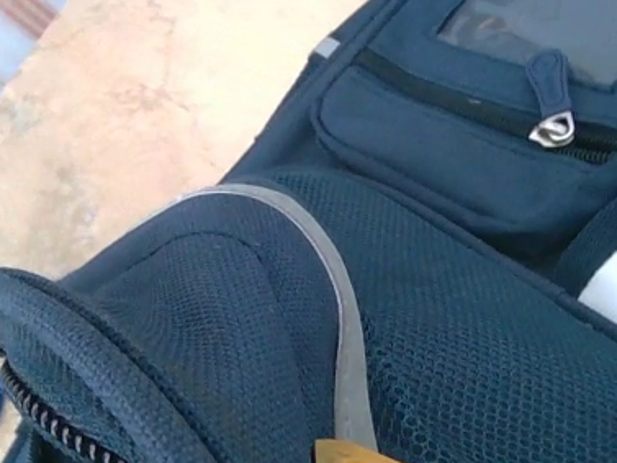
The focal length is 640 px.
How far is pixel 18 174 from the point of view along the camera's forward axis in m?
0.522

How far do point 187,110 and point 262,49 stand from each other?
67 mm

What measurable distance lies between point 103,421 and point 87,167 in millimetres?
437

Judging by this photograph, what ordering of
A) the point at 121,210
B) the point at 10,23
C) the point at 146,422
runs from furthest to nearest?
the point at 10,23 → the point at 121,210 → the point at 146,422

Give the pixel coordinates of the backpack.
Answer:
[516,409]

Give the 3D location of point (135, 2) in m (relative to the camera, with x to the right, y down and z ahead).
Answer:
(-0.144, -0.190, 0.533)

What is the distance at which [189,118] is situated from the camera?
1.431ft

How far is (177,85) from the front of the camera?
45.8 cm

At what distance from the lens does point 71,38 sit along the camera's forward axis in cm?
56.6

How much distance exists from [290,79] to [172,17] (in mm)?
150

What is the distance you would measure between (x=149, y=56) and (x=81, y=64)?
0.279ft

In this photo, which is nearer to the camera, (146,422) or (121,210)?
(146,422)

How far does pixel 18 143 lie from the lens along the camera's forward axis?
0.541 m

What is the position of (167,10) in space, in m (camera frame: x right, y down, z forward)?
(-0.110, -0.173, 0.502)

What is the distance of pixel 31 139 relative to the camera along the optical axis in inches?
20.92

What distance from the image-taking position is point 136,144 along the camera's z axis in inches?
17.95

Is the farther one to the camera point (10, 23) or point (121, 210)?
point (10, 23)

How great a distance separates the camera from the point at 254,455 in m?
0.065
